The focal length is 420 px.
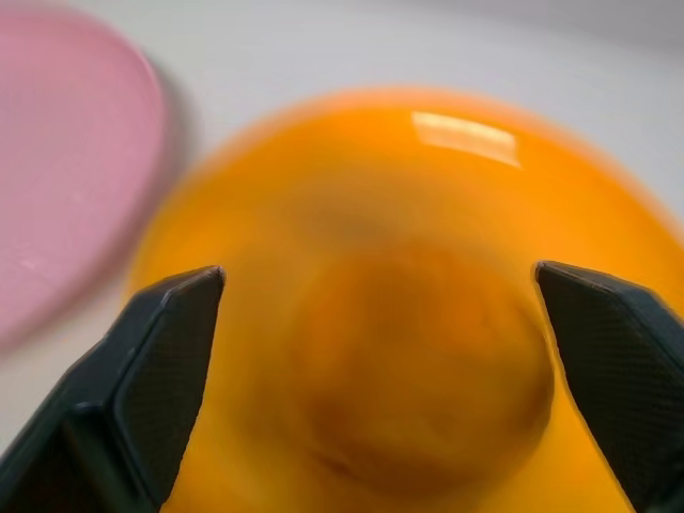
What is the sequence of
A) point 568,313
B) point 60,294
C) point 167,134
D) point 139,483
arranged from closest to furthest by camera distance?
1. point 139,483
2. point 568,313
3. point 60,294
4. point 167,134

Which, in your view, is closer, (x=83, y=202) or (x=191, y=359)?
(x=191, y=359)

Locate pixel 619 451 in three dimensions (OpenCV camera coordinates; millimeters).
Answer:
(48, 33, 71)

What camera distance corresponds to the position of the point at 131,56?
0.197 metres

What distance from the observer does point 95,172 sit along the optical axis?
17.9 centimetres

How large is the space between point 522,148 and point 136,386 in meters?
0.171

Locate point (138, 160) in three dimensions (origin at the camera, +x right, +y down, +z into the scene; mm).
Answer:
(-84, -40, 177)

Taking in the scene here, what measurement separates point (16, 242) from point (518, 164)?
20.4 centimetres

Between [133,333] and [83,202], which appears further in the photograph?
[83,202]

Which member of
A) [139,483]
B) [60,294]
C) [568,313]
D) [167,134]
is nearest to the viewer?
[139,483]

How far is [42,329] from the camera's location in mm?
141

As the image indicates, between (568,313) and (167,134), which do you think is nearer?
(568,313)

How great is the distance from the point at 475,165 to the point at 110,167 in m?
0.155

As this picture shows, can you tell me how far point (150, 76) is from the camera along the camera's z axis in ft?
0.626

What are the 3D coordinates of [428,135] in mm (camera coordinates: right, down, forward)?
(40, -53, 184)

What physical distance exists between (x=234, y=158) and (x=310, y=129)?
3.5 centimetres

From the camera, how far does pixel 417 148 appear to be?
0.602 feet

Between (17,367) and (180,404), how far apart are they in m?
0.100

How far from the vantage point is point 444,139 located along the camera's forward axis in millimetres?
183

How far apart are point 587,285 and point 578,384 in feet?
0.066

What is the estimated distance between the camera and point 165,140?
7.13 inches

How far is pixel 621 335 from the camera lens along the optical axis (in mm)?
69

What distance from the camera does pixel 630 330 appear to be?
6.7 centimetres
